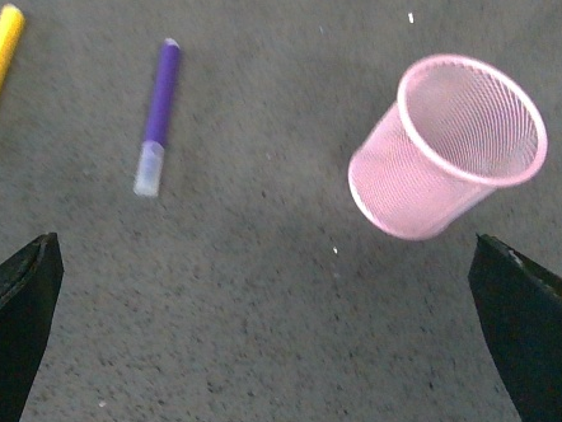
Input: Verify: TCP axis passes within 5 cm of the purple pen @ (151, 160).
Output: No.
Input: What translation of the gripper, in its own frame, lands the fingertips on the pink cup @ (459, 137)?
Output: 15.3 cm to the right, 9.1 cm down and 21.4 cm forward.
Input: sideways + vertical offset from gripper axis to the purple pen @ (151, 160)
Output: 5.2 cm to the left and 11.2 cm down.
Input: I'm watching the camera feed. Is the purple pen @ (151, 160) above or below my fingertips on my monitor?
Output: Above.
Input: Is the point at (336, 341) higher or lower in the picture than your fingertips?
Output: Lower.
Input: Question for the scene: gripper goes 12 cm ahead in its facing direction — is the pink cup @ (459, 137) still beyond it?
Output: Yes.
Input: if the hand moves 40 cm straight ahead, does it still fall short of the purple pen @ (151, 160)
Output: No.
